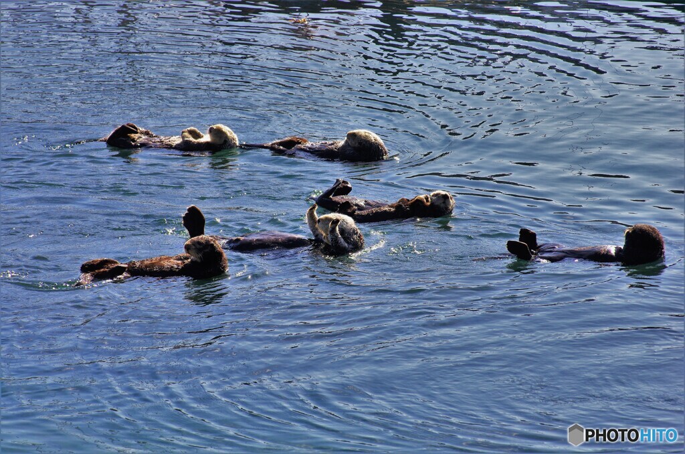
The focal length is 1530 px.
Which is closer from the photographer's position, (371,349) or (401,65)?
(371,349)

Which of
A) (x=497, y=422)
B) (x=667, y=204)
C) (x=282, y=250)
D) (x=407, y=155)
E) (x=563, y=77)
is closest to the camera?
(x=497, y=422)

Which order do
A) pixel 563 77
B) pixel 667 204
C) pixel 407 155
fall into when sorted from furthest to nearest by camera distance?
pixel 563 77 → pixel 407 155 → pixel 667 204

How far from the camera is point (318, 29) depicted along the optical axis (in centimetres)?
3606

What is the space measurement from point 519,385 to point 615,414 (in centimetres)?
95

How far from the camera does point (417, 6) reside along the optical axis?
39625 mm

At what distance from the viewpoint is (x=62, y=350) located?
11453 mm

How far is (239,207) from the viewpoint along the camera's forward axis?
1828 centimetres

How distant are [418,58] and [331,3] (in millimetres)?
9989

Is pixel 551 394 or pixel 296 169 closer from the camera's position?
pixel 551 394

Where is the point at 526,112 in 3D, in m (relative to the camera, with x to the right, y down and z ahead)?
(3.15, -1.96, 26.08)

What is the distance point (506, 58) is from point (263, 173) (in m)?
11.5

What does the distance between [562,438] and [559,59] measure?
71.6ft

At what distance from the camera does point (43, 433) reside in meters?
9.52

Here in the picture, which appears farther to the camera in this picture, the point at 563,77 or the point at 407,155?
the point at 563,77

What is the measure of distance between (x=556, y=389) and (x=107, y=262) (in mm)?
4854

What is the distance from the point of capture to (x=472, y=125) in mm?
25219

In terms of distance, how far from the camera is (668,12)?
1468 inches

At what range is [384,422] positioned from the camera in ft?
32.4

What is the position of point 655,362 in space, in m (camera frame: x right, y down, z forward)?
(2.38, 1.03, 11.58)

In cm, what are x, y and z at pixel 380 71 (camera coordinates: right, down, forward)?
(75, -311, 3045)

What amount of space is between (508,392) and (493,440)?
46.5 inches

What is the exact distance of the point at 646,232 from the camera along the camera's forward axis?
14914mm
